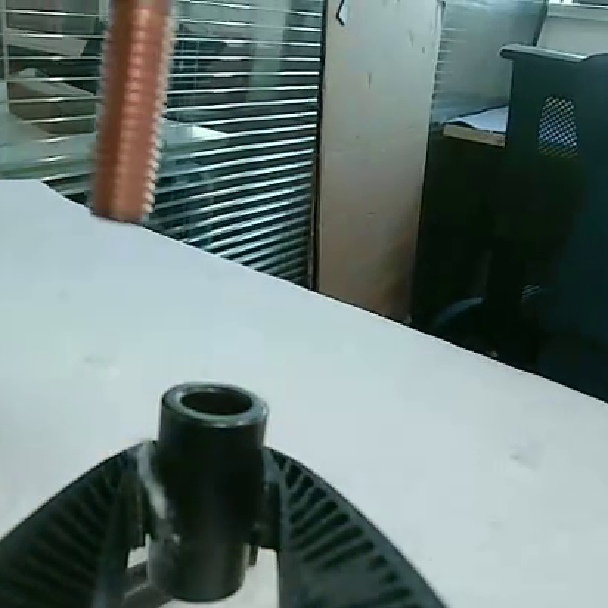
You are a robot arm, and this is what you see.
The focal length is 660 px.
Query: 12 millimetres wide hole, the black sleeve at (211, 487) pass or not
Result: No.
